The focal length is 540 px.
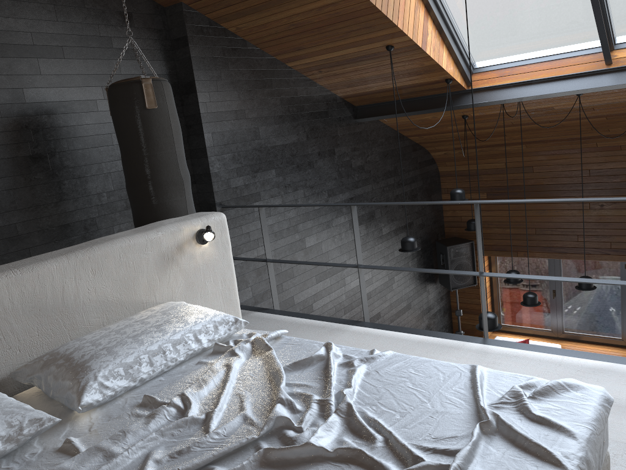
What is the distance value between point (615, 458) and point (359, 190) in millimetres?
4868

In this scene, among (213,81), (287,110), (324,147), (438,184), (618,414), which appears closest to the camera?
(618,414)

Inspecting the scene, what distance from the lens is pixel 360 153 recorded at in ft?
21.7

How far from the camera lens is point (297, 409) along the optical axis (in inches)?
67.8

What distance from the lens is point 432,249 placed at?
825 centimetres

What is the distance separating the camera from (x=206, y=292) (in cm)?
293

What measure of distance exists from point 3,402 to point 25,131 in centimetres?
242

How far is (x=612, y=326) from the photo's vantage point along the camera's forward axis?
787 cm

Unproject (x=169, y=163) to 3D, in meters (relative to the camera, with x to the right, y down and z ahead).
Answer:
(-0.95, -0.46, 3.58)

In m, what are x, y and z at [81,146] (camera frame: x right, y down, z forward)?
(-1.69, -0.64, 3.96)

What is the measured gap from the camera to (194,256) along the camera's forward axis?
113 inches

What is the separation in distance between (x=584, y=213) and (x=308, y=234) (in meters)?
4.01

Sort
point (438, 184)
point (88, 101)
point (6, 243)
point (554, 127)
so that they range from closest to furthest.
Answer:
point (6, 243), point (88, 101), point (554, 127), point (438, 184)

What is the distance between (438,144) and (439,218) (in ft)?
4.06

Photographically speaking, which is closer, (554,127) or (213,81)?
(213,81)

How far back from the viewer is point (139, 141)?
137 inches

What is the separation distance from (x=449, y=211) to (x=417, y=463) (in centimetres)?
738

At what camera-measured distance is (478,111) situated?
6.27 meters

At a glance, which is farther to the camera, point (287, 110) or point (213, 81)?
point (287, 110)

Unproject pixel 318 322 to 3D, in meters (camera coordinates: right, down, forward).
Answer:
(0.04, 0.70, 4.24)

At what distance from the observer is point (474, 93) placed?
18.5 feet

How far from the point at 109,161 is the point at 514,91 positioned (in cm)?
387
